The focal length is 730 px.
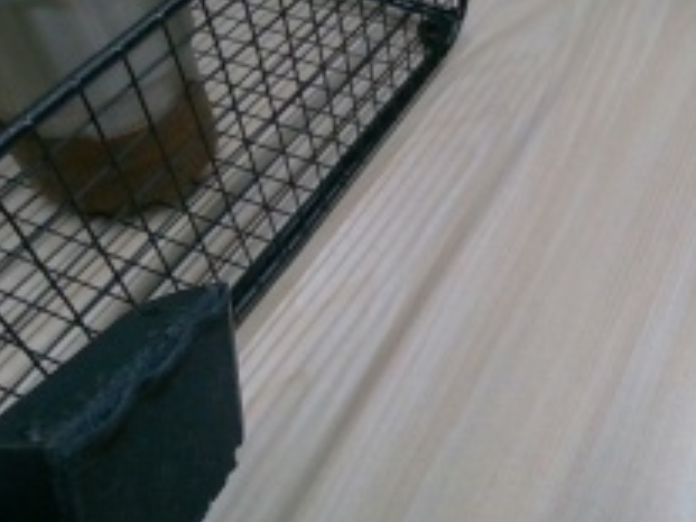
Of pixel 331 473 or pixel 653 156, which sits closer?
pixel 331 473

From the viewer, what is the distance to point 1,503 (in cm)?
6.3

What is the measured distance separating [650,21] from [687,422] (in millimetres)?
211

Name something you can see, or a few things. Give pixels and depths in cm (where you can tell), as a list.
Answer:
- cup (48, 18): 20.3 cm
- basket (327, 82)

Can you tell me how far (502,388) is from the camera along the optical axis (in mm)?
215

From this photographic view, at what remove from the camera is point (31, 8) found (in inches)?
7.88

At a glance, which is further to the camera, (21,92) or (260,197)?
(260,197)

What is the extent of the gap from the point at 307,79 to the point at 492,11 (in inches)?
3.89

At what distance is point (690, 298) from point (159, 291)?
17.6 centimetres

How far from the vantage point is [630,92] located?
29.7 centimetres

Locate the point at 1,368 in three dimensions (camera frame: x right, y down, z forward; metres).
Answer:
(-0.102, 0.032, 0.239)

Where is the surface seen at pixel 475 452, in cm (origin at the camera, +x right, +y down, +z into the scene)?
(3.6, 5.4, 20.3)

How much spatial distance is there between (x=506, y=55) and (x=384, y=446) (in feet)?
0.631

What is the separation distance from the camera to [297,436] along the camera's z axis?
0.213 metres

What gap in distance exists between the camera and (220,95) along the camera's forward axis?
0.314 m

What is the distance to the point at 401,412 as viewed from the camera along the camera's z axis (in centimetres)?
21.4

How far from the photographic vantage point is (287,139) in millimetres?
293

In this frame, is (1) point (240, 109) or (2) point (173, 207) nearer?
(2) point (173, 207)
